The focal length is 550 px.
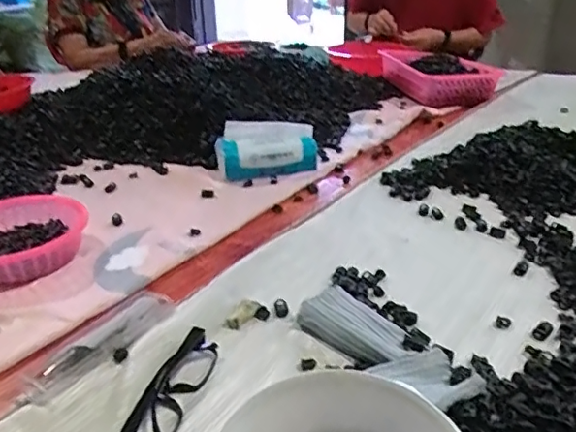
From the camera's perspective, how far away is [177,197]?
855 millimetres

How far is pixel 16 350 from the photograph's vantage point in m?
0.548

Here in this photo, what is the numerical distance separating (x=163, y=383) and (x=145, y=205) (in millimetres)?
423

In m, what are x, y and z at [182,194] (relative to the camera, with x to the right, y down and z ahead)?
(-0.165, -0.034, 0.860)

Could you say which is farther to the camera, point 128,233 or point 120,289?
point 128,233

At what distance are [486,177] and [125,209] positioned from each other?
0.549m

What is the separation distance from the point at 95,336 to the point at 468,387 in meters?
0.341

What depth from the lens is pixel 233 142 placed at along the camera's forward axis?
92.9cm

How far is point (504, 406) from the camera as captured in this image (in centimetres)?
42.4

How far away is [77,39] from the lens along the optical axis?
2.408 metres

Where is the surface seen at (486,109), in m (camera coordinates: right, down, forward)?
(0.439, -0.235, 1.217)

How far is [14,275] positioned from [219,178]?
371 millimetres

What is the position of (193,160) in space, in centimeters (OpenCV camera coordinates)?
(-17.7, -10.5, 103.1)

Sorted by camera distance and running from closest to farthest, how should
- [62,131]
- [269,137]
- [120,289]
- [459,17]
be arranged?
[120,289]
[269,137]
[62,131]
[459,17]

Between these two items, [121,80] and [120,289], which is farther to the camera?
[121,80]

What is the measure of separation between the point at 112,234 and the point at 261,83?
577 mm

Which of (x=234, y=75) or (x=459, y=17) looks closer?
(x=234, y=75)

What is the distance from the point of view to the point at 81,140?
1.169 meters

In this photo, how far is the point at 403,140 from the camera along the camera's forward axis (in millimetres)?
1067

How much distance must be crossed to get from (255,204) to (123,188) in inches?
9.54

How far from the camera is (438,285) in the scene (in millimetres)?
615

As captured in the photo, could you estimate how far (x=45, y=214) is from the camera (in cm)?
78.7

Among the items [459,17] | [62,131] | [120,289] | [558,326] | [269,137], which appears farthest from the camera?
[459,17]
